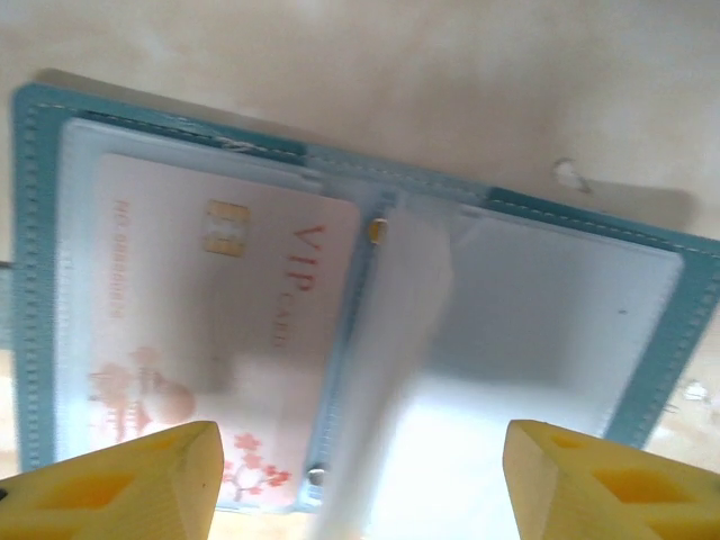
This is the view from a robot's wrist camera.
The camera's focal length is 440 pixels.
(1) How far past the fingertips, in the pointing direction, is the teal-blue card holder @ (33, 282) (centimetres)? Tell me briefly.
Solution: 1.9 centimeters along the approach axis.
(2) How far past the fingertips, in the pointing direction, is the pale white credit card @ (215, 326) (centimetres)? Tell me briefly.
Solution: 1.9 centimeters along the approach axis.
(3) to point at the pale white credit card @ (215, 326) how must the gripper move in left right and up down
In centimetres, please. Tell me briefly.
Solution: 3.4 centimeters left and 1.7 centimeters up, roughly.
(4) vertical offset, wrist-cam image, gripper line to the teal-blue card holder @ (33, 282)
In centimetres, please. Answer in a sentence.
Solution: I'd say 2.8 centimeters up.
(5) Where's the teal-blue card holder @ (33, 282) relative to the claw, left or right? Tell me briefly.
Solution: Left, no doubt.
